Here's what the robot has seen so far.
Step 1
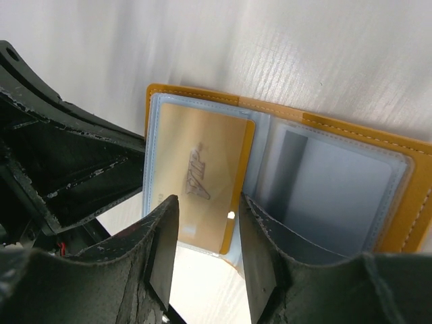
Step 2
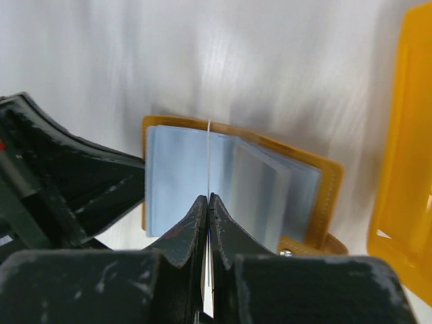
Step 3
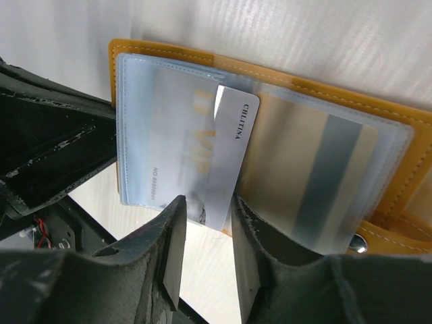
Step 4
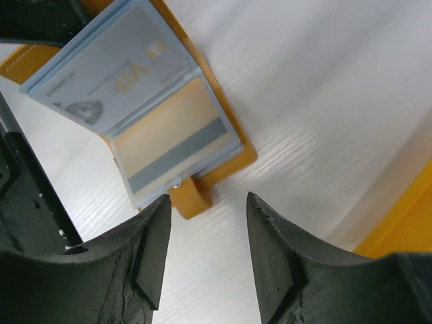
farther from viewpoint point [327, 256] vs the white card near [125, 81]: white card near [125, 81]
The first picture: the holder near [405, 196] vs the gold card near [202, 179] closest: holder
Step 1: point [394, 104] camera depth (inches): 4.2
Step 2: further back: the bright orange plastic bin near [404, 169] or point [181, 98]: point [181, 98]
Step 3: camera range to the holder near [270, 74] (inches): 4.7
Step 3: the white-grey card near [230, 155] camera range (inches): 5.4
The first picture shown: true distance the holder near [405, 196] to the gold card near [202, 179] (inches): 3.8
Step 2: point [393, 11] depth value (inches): 5.2
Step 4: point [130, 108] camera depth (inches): 7.6
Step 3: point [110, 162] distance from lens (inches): 6.2
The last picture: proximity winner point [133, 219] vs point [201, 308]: point [133, 219]
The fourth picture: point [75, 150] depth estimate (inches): 9.6
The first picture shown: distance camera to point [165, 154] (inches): 6.2
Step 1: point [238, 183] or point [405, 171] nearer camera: point [405, 171]
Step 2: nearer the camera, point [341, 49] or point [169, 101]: point [341, 49]
